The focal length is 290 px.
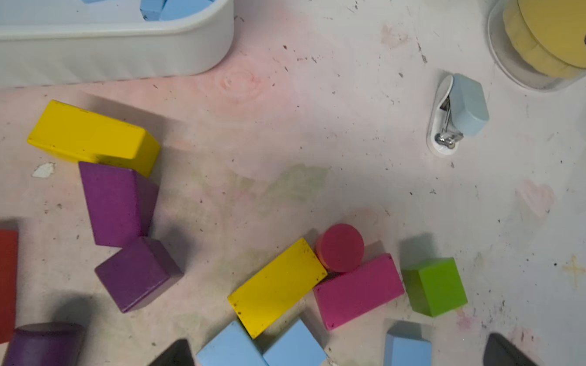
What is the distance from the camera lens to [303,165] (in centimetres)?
23.7

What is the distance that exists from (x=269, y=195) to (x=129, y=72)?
128mm

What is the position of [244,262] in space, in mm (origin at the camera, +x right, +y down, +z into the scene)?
(-32, 53, 216)

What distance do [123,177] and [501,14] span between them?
35.2cm

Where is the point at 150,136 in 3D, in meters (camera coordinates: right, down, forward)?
(-0.093, -0.029, 0.213)

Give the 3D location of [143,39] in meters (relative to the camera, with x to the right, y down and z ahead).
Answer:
(-0.089, -0.082, 0.193)

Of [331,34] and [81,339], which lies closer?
[81,339]

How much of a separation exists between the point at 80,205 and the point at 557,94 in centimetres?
44.0

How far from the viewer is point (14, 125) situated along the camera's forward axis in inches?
8.97

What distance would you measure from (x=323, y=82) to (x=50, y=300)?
0.235 m

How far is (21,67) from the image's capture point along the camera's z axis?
0.207m

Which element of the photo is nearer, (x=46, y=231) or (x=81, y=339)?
(x=81, y=339)

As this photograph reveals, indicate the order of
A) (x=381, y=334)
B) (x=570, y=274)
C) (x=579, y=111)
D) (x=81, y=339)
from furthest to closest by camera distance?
1. (x=579, y=111)
2. (x=570, y=274)
3. (x=381, y=334)
4. (x=81, y=339)

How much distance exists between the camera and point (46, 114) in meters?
0.203

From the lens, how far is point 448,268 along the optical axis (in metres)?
0.195

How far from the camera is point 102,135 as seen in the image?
20.2 cm

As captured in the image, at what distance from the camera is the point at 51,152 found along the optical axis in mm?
210

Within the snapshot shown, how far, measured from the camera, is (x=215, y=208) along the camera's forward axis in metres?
0.223

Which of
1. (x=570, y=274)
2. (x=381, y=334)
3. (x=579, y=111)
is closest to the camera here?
(x=381, y=334)

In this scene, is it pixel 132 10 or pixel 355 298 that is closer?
pixel 355 298

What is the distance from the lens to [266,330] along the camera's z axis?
0.675ft

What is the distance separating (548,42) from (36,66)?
381 mm
